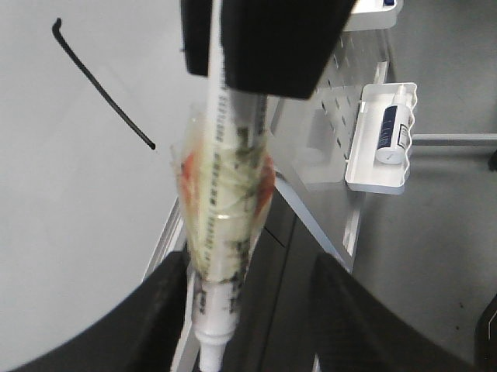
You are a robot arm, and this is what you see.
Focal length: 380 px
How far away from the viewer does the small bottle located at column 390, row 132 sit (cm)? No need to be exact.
Around 57 centimetres.

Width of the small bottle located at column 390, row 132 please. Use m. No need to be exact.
Close to 0.04 metres.

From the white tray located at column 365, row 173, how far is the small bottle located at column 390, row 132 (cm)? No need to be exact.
My estimate is 7 centimetres.

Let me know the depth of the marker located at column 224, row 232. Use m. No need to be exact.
I'd say 0.10 metres.

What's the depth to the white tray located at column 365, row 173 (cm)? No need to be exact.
Close to 58 centimetres.

